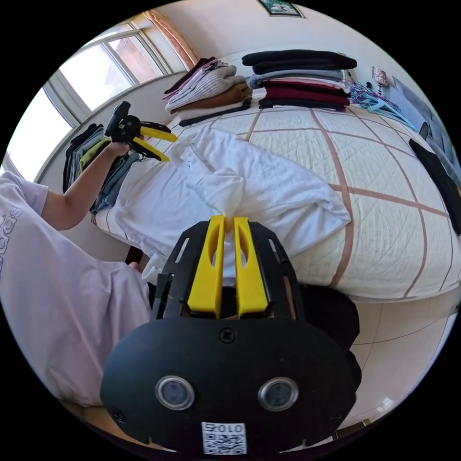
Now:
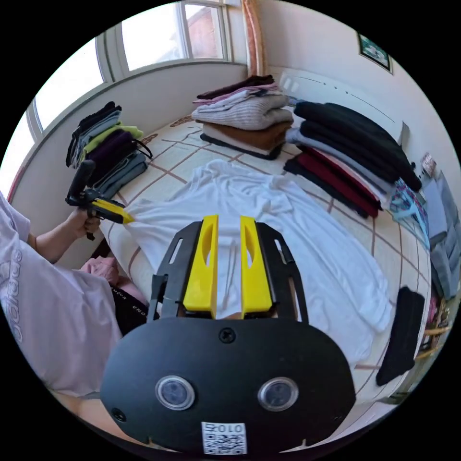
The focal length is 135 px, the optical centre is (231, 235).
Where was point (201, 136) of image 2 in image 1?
[181, 124]
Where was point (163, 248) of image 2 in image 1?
[183, 180]
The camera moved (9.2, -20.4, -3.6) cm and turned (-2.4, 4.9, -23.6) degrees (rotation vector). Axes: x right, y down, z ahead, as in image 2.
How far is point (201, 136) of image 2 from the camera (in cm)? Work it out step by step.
Match in image 1: (181, 124)
Lens distortion: too large to triangulate
Depth ≈ 52.9 cm
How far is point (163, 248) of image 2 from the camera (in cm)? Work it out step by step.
Match in image 1: (183, 180)
Lens distortion: too large to triangulate
Depth ≈ 30.2 cm
